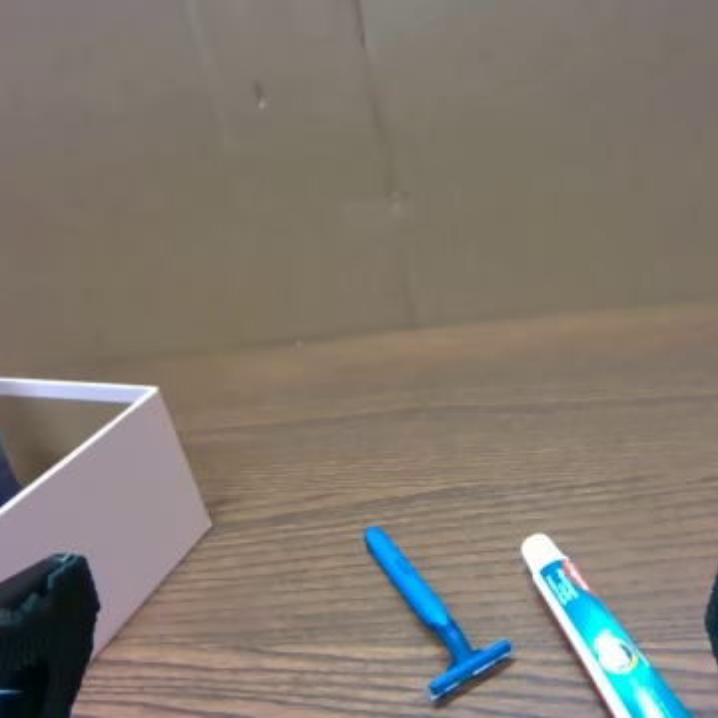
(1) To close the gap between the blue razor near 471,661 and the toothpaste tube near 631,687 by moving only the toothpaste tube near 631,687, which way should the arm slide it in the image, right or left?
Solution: Left
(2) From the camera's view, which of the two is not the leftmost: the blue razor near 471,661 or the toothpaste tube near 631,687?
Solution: The toothpaste tube
